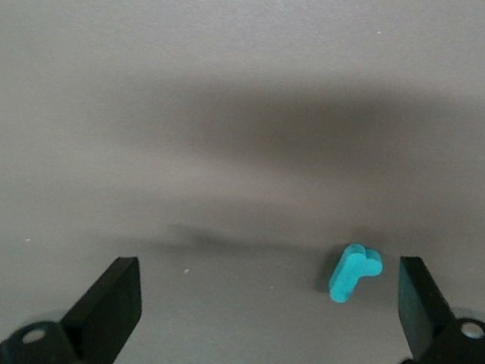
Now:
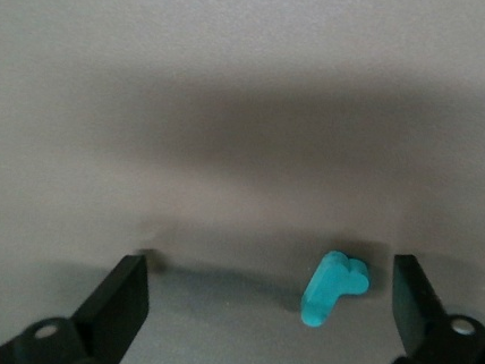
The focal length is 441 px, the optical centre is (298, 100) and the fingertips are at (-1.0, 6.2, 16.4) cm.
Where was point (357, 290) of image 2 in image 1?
[374, 273]
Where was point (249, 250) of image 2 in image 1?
[273, 235]
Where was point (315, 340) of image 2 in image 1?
[342, 313]
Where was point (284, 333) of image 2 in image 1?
[315, 307]
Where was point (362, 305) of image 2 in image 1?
[377, 285]
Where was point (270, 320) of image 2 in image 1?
[304, 298]
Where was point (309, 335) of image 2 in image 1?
[337, 308]
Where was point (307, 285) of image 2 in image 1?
[332, 271]
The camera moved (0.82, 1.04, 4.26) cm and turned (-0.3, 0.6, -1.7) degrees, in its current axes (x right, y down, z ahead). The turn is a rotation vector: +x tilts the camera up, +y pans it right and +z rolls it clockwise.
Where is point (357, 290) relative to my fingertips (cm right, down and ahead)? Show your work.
In image 1: (374, 273)
Lens distortion: small
Corrected for the turn = (374, 273) rotated by (0.3, -0.6, 1.7) degrees = (364, 272)
Parallax in y = 272 - 290 = -18 px
Pixels from centre = 272 - 100 = 172 px
Depth = (focal length * move down - pixels from centre * move ahead) / parallax = (441 * 1.04 - 172 * 4.26) / (-18) = (458.64 - 732.72) / (-18) = -274.08 / (-18) = 15.2 cm
Right of the camera = (x - centre x) * depth / focal length = (357 - 298) * 15.2 / 441 = 2.0 cm
Down from the camera = (y - centre y) * depth / focal length = (290 - 100) * 15.2 / 441 = 6.5 cm
Offset = (right, down, depth) - fingertips = (2.0, 6.5, 15.2) - (-1.0, 6.2, 16.4) = (3.0, 0.3, -1.2) cm
Is that point where the fingertips would close? maybe
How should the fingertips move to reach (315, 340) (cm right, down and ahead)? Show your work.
In image 1: (342, 313)
Lens distortion: small
Corrected for the turn = (342, 313) rotated by (0.3, -0.6, 1.7) degrees = (331, 311)
Parallax in y = 311 - 340 = -29 px
Pixels from centre = 311 - 100 = 211 px
Depth = (focal length * move down - pixels from centre * move ahead) / parallax = (441 * 1.04 - 211 * 4.26) / (-29) = (458.64 - 898.86) / (-29) = -440.22 / (-29) = 15.2 cm
Right of the camera = (x - centre x) * depth / focal length = (315 - 298) * 15.2 / 441 = 0.6 cm
Down from the camera = (y - centre y) * depth / focal length = (340 - 100) * 15.2 / 441 = 8.3 cm
Offset = (right, down, depth) - fingertips = (0.6, 8.3, 15.2) - (-1.0, 6.2, 16.4) = (1.6, 2.1, -1.2) cm
Is that point where the fingertips would close? no
